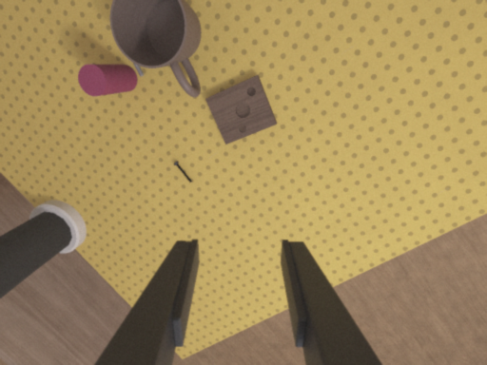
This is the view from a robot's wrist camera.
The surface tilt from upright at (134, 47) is 6°.
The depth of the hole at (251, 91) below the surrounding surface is 0.6 centimetres.
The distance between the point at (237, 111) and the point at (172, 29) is 12.3 centimetres.
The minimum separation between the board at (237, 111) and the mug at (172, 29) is 1.7 centimetres.
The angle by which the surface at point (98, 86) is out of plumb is 89°.
